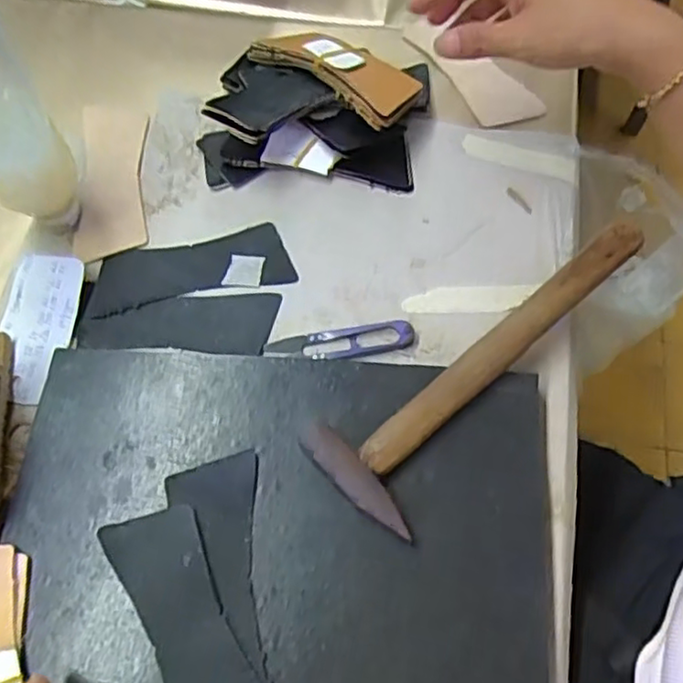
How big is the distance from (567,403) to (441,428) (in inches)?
3.78

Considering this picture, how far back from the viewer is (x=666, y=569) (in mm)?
409

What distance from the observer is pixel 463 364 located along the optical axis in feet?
1.307

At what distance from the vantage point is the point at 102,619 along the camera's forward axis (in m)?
0.365

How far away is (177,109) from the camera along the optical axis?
52.8 centimetres

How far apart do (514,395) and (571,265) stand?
0.293ft

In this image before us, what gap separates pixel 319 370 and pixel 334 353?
0.028 meters

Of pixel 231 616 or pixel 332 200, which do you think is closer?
pixel 231 616

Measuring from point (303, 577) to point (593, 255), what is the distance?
0.262 meters

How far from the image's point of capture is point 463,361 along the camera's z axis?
399mm

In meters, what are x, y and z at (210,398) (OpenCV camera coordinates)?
(-0.080, 0.035, 0.411)

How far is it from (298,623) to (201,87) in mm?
405

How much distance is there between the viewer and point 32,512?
1.271 feet

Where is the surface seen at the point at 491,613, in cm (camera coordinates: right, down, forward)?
(8.0, 14.6, 36.1)

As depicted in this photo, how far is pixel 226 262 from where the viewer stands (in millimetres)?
473

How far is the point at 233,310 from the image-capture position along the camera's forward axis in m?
0.459

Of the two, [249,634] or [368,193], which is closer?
[249,634]

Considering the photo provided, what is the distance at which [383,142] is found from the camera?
1.590ft

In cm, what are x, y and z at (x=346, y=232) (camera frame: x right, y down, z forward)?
(0.4, -7.9, 48.2)

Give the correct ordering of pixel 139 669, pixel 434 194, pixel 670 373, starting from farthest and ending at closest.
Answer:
pixel 670 373 → pixel 434 194 → pixel 139 669

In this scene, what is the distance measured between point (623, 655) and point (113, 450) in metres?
0.316

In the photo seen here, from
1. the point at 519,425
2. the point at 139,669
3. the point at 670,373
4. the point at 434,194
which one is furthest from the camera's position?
the point at 670,373
